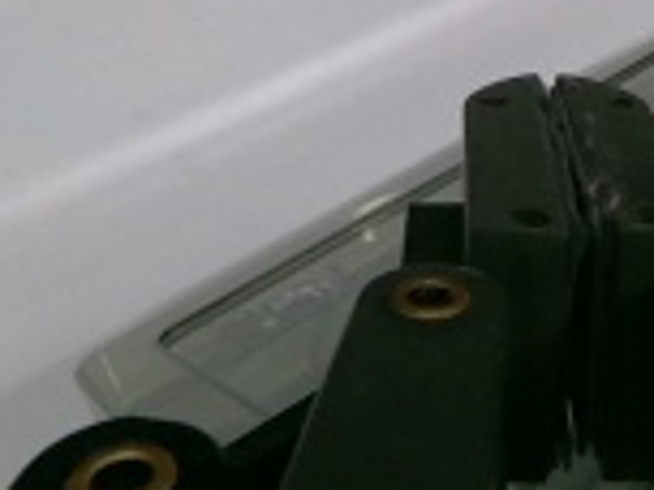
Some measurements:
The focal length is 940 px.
How far away from the viewer does the spot at (243,101) sit? Reply in plain English.

About 27.0 cm.

Please estimate how far the spot at (479,406) lies from the spot at (316,101). Reply in plain English.

I get 21.9 cm.

How much greater is the camera distance to the spot at (62,70) than to the spot at (135,371)? Reply in plain English.

The spot at (62,70) sits 3.7 cm further back.

